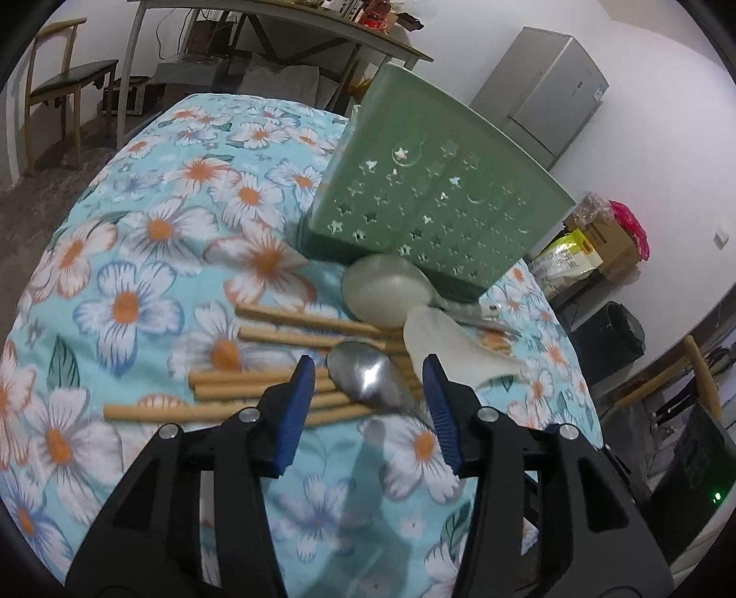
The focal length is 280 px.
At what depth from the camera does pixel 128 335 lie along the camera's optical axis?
3.97 inches

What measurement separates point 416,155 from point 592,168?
2.319m

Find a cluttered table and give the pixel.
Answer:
(307, 14)

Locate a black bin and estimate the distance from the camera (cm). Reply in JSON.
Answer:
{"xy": [612, 331], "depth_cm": 100.5}

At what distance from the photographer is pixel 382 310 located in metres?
0.180

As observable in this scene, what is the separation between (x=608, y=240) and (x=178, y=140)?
5.905 ft

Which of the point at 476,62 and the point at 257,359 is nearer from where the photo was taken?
the point at 257,359

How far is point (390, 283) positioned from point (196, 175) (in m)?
0.174

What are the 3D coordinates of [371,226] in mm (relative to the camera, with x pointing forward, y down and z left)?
(188, -45, -1)

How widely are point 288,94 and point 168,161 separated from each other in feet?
4.252

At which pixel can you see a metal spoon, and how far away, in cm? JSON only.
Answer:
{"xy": [368, 373], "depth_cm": 15.6}

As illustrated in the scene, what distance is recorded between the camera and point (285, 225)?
19.4cm

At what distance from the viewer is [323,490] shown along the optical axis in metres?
0.107

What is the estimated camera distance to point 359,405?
143 millimetres

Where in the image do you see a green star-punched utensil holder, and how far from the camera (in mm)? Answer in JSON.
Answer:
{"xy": [441, 207], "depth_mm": 179}

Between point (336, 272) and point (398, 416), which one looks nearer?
point (398, 416)

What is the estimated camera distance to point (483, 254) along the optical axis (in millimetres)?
220

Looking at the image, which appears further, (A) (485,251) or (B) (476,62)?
(B) (476,62)

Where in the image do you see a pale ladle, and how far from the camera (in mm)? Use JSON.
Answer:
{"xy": [381, 285], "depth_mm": 180}

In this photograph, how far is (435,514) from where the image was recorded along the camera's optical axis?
4.70 inches

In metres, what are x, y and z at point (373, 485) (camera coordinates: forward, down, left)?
(0.119, 0.097, -0.002)

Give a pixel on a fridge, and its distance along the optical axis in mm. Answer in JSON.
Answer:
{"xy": [543, 87], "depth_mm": 1242}

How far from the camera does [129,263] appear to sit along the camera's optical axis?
0.118 m
